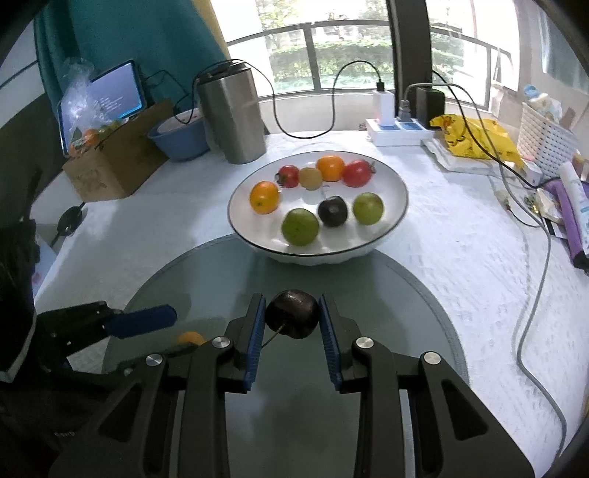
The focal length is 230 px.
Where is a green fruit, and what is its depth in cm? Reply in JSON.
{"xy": [299, 228], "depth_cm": 18.1}
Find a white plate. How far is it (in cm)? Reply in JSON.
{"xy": [352, 239], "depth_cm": 19.2}
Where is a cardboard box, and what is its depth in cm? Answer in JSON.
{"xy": [109, 171], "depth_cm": 31.2}
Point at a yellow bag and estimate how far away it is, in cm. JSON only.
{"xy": [459, 141], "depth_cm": 22.5}
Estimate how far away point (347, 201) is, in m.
0.23
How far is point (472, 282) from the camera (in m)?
0.14
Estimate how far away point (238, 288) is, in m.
0.19
